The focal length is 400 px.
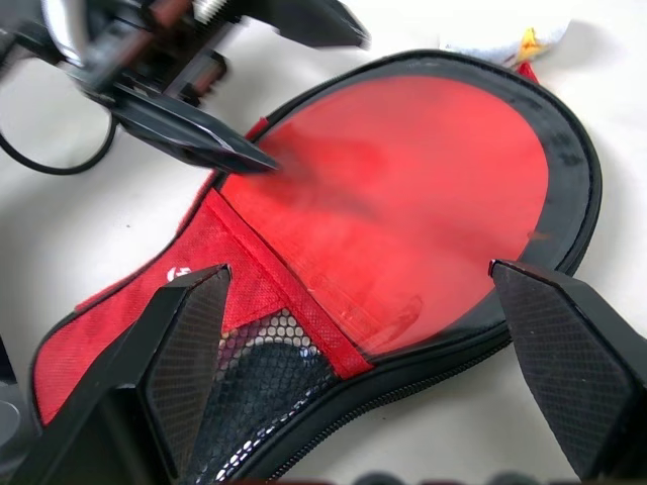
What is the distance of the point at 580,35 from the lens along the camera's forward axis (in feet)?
0.701

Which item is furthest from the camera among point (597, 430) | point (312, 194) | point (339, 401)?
point (312, 194)

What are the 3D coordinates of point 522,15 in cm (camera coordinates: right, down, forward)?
(10.9, -12.3, 21.1)

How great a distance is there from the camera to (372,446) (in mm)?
143

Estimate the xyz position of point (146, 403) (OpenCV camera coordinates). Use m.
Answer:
(-0.026, 0.024, 0.059)

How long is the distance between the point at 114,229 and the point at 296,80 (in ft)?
0.459

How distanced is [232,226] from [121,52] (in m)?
0.083

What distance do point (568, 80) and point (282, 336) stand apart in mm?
192

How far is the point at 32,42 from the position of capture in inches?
6.03

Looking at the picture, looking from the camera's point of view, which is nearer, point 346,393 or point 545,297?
point 545,297

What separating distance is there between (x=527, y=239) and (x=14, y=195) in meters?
0.306

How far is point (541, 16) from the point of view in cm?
20.8

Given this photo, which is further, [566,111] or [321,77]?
[321,77]

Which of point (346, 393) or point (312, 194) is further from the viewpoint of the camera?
point (312, 194)

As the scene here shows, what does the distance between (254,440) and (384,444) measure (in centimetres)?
4.7

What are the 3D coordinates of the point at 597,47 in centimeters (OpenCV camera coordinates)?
(14.8, -10.4, 20.9)

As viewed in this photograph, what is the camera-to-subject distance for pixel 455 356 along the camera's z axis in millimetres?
135

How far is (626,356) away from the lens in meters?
0.061

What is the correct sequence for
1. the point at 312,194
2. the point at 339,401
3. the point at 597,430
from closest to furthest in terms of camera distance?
the point at 597,430, the point at 339,401, the point at 312,194

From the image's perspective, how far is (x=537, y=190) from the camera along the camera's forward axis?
161mm

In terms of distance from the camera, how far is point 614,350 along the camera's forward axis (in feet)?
0.204

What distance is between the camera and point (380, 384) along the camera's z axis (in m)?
0.138
